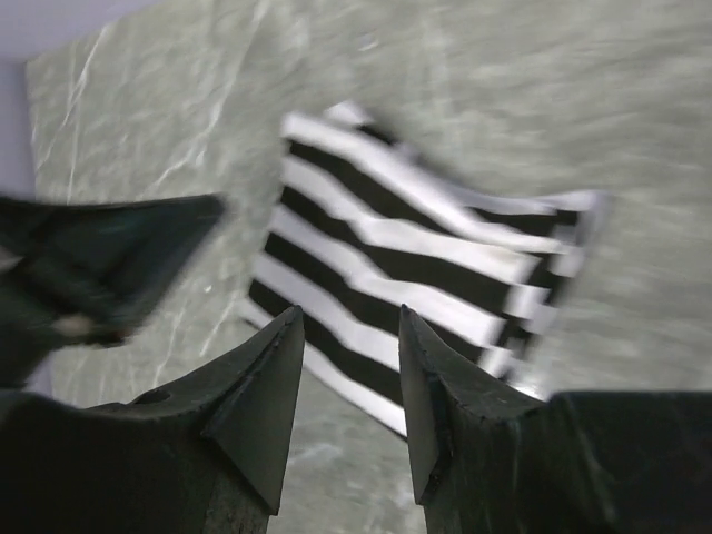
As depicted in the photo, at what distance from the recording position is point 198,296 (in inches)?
16.22

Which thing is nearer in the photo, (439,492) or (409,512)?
(439,492)

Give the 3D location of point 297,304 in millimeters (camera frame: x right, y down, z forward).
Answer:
(-52, 30, 337)

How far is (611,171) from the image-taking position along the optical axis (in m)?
0.233

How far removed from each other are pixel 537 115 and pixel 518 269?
9.0 cm

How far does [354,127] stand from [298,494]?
300 mm

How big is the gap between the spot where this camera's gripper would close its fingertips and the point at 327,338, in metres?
0.179

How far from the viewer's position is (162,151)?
0.422m

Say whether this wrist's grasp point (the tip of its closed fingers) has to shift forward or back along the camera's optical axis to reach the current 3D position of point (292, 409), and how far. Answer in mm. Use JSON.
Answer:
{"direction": "back", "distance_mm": 20}

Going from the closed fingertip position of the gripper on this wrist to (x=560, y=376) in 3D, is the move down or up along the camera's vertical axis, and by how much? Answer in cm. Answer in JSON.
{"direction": "down", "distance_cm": 4.7}

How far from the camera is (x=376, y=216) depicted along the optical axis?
0.299 metres

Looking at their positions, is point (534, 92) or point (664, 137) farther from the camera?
point (534, 92)

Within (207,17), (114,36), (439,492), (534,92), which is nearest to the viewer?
(439,492)

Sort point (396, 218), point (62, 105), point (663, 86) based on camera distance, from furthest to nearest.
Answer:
point (62, 105) > point (396, 218) > point (663, 86)

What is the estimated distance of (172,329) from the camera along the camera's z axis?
1.431 ft

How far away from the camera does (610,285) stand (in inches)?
9.36

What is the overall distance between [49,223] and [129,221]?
1.35 inches

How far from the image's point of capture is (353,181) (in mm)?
301

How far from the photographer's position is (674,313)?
0.734 ft

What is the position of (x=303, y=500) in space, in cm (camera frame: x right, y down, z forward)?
(-5.2, 19.8, 36.5)

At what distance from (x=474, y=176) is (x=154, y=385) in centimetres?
39.3

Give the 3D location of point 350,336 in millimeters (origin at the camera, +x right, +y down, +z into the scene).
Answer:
(-10, 51, 311)

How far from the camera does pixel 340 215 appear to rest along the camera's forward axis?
0.311 metres

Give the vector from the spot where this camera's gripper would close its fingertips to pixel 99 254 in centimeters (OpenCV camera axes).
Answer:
(-12.5, -2.4, 6.4)

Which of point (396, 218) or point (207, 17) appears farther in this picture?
point (207, 17)

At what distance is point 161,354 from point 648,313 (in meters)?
0.426

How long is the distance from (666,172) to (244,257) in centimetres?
30.5
